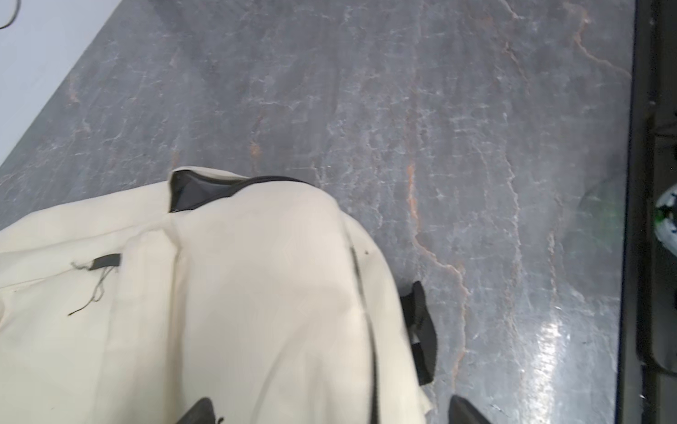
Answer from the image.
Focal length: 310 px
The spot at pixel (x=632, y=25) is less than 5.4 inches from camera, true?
no

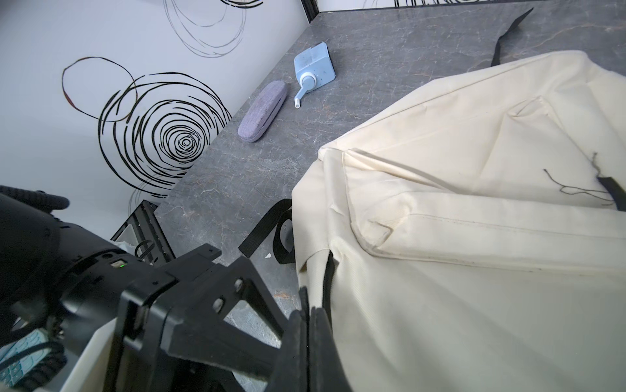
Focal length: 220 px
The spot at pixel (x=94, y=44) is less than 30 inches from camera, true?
yes

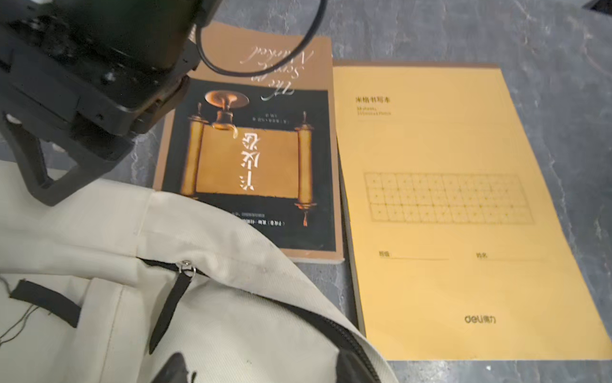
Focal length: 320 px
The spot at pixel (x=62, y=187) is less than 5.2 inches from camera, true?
no

